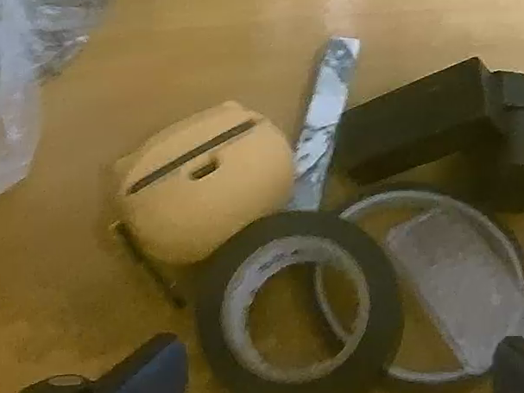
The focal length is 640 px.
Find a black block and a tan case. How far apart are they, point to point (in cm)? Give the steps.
Black block: pixel (451, 130), depth ≈ 24.2 cm
Tan case: pixel (196, 186), depth ≈ 22.5 cm
Offset across the image ≈ 9.6 cm
Depth offset = 24.2 - 22.5 = 1.7 cm
Straight-line distance = √(offset across the image² + depth offset²) = √(9.6² + 1.7²) = 9.7 cm
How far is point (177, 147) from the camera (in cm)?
23.2
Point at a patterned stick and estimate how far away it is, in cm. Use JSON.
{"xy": [325, 107], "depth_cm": 28.6}
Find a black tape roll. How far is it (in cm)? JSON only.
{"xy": [294, 385], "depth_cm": 20.6}
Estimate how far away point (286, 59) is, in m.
0.31
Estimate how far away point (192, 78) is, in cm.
30.5
